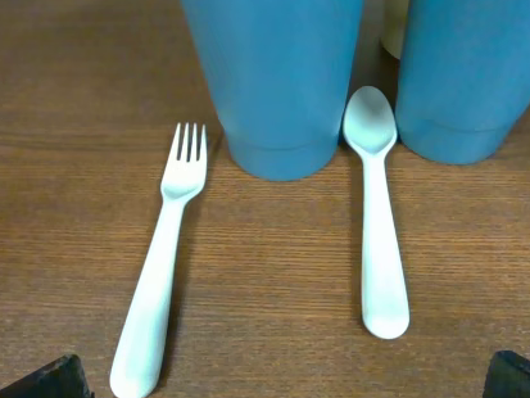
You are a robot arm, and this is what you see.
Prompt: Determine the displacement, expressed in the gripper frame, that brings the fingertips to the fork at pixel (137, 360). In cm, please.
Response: left: 6.8; down: 6.4; forward: 7.1

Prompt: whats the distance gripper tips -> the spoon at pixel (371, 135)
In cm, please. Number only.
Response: 19.0

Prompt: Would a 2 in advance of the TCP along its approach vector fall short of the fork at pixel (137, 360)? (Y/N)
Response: Y

